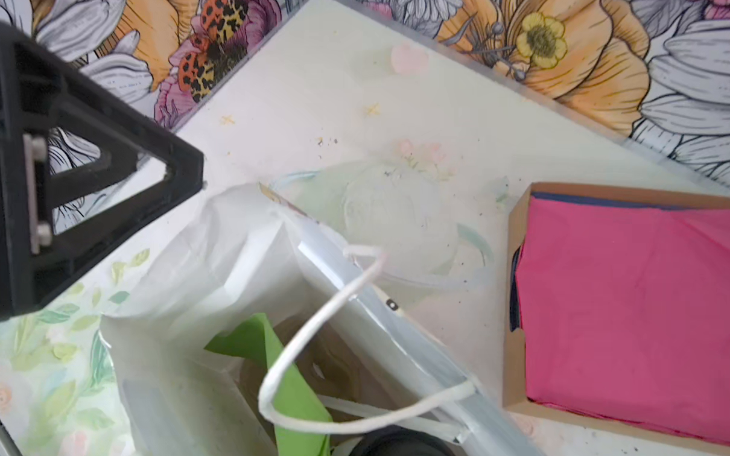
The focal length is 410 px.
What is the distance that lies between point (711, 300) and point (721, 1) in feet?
0.794

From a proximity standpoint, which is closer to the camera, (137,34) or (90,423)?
(90,423)

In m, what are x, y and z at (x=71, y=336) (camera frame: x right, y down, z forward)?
(-0.356, 0.122, 0.418)

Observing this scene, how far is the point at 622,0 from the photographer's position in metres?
0.495

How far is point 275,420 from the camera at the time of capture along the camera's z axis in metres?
0.147

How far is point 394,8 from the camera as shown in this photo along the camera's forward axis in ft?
2.163

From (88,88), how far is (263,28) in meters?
0.646

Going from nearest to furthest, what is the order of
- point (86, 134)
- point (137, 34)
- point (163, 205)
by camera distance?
point (86, 134) < point (163, 205) < point (137, 34)

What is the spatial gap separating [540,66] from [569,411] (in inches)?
15.59

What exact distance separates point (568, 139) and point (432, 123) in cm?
15.2

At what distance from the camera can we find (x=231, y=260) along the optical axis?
23.3 cm

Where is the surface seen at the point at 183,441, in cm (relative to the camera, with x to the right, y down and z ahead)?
(-9.3, 10.3, 18.4)

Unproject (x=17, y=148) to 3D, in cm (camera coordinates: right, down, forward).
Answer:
(-8.4, -1.9, 8.5)

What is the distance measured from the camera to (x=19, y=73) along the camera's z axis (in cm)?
8.7

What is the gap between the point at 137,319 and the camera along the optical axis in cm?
20.0

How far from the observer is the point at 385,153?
0.543 meters

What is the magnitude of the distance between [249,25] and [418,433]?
2.023 feet

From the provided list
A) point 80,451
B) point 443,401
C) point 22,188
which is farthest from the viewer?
point 80,451

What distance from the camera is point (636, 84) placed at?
1.768ft

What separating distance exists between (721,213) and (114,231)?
530mm

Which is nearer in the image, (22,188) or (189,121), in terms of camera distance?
(22,188)

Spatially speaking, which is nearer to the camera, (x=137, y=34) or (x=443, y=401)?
(x=443, y=401)

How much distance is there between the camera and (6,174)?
0.083 meters
